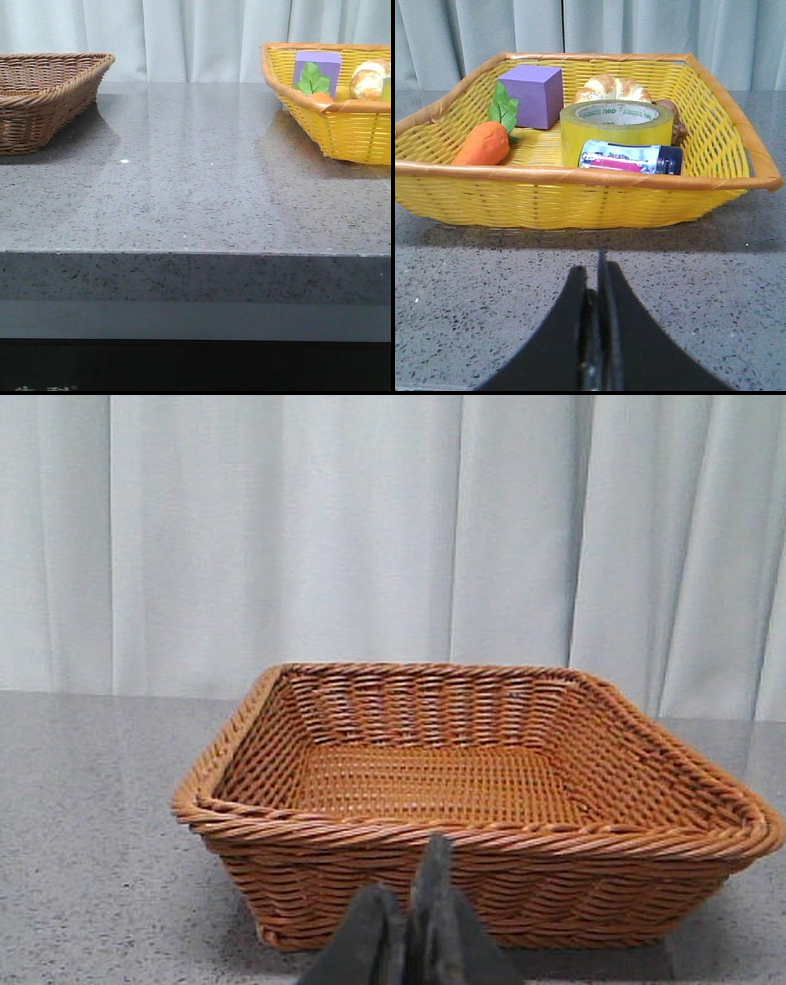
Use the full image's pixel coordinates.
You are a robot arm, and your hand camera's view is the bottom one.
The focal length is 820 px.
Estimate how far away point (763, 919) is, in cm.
39.4
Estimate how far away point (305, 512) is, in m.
0.740
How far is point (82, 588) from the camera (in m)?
0.757
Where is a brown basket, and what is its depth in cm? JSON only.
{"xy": [483, 834], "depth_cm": 30.0}
